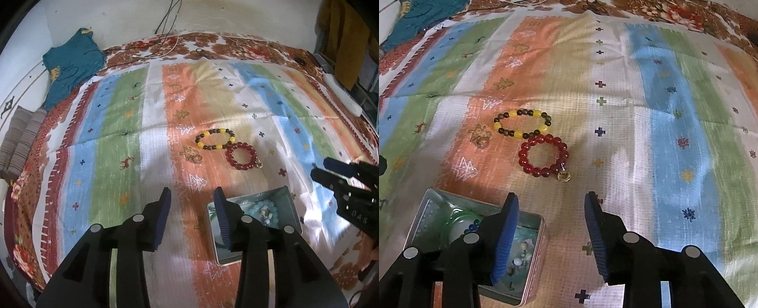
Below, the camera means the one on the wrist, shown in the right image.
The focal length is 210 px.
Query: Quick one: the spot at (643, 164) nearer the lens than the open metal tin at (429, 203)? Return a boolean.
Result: false
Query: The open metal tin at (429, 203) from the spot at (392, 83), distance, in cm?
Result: 48.4 cm
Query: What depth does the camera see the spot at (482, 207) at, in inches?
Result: 8.1 in
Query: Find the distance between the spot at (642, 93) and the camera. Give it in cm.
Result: 36.1 cm
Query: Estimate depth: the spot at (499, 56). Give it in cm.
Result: 42.9 cm
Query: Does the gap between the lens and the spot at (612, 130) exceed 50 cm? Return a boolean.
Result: false
